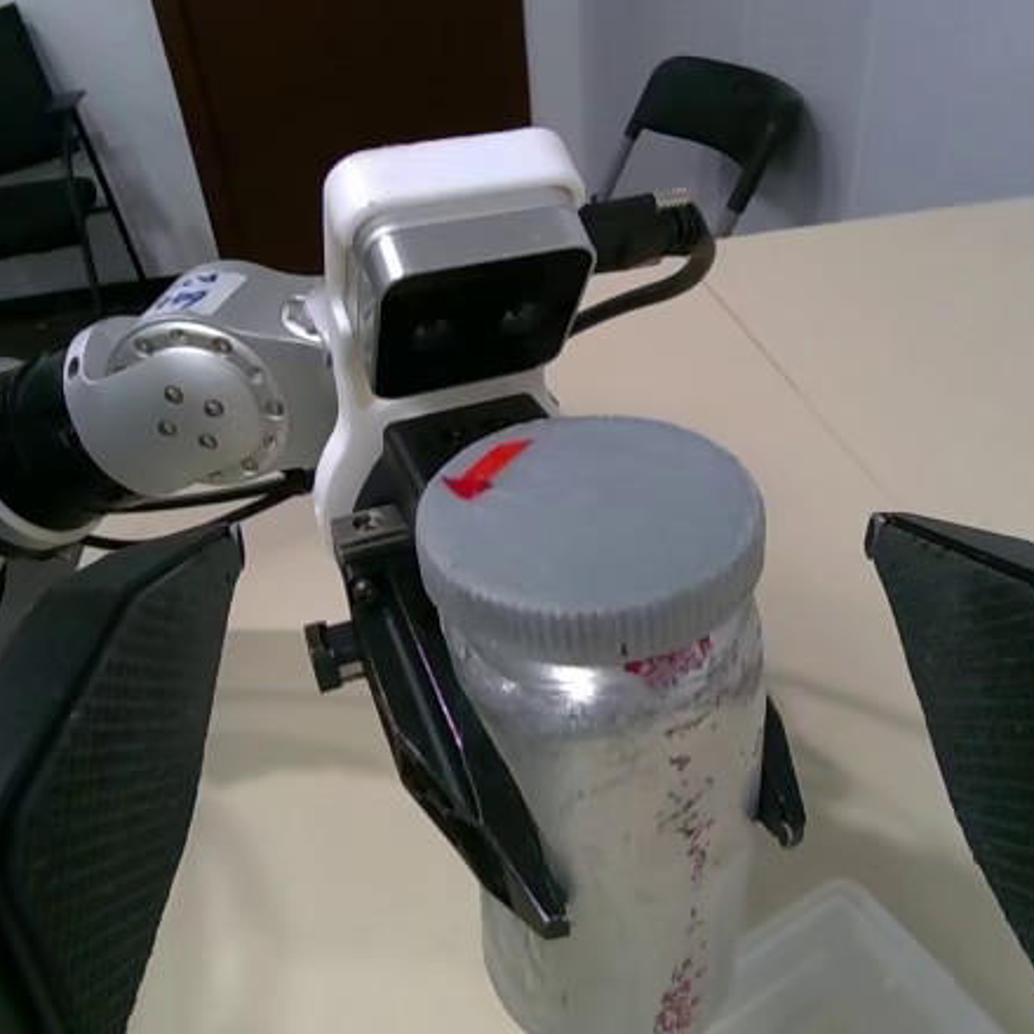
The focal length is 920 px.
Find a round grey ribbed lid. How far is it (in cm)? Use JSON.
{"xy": [605, 539], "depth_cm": 12.2}
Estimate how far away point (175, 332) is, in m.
0.254
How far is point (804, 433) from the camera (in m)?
0.511
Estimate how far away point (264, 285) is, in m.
0.271
